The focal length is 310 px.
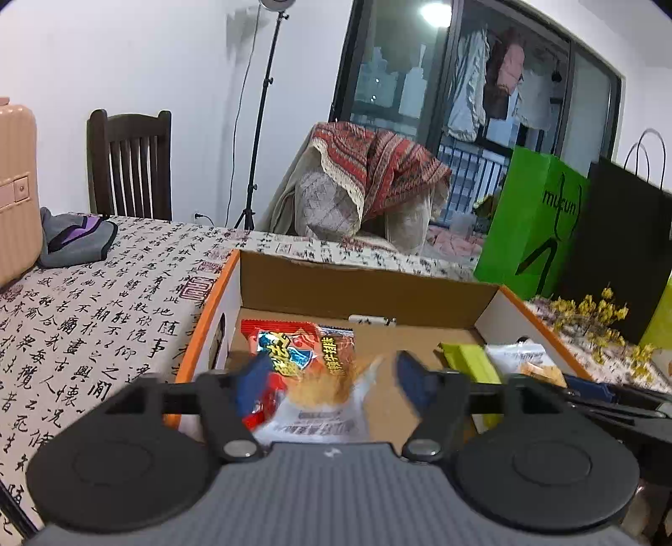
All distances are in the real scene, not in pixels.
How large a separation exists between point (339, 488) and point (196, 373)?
148 millimetres

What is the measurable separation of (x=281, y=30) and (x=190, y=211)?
1.07 meters

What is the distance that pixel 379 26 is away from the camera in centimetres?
146.4

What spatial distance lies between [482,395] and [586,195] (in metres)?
0.61

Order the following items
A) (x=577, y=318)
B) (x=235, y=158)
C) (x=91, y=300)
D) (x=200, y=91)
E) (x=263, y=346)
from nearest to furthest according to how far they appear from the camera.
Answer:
1. (x=263, y=346)
2. (x=91, y=300)
3. (x=577, y=318)
4. (x=200, y=91)
5. (x=235, y=158)

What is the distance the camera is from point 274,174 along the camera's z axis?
1.62 meters

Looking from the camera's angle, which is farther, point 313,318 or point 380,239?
point 380,239

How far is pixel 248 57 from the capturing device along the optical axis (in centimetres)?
128.3

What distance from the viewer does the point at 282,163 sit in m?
1.62

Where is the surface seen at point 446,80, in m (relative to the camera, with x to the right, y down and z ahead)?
(0.704, -1.238, 1.580)

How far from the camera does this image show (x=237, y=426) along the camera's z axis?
67 mm

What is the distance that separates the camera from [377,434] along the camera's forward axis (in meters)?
0.23

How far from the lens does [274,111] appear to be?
4.774ft

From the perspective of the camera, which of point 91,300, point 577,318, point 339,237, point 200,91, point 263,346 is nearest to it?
point 263,346

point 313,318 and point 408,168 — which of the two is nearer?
point 313,318

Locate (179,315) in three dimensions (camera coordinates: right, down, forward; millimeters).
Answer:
(-166, 39, 309)

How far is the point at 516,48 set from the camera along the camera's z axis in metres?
1.76

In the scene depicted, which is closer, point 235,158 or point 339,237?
point 339,237

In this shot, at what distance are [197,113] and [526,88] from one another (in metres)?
2.77

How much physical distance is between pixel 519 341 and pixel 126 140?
973 millimetres

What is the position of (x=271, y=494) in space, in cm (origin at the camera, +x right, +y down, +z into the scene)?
(-1.1, 3.8, 4.6)

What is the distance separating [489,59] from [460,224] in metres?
1.96

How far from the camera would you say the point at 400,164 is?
1.00m
